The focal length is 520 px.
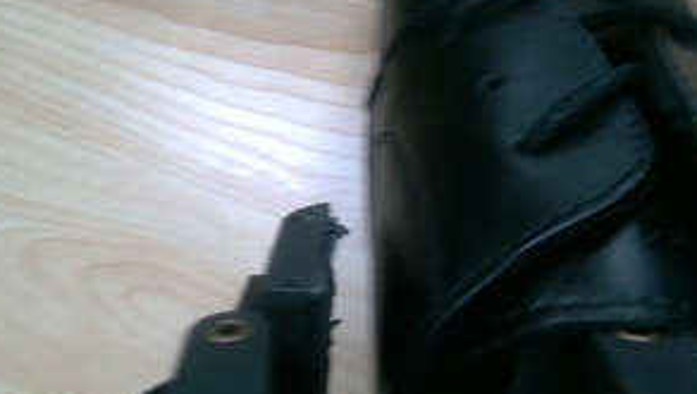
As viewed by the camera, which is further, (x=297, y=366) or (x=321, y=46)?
(x=321, y=46)

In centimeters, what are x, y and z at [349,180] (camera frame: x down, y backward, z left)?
(-0.6, -18.5, -0.1)

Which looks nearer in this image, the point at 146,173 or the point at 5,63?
the point at 146,173

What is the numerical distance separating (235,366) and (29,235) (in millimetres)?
182

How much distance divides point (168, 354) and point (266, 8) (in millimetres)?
142

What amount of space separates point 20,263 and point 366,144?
14.2 cm

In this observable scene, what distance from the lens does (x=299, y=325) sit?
77 mm

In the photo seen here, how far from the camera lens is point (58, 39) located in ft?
0.79

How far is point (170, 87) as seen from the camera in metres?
0.22

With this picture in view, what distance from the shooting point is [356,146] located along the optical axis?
0.621ft

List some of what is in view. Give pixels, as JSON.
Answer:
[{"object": "shoe", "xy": [569, 173]}]

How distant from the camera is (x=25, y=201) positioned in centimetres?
21.2

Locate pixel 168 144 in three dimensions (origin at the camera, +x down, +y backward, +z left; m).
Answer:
(-0.021, -0.207, 0.071)

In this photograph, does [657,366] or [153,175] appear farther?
[153,175]

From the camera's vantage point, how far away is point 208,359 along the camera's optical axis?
64 millimetres

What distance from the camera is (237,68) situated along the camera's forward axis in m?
0.21

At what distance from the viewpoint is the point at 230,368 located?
2.45 inches

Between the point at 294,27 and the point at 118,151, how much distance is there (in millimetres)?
87
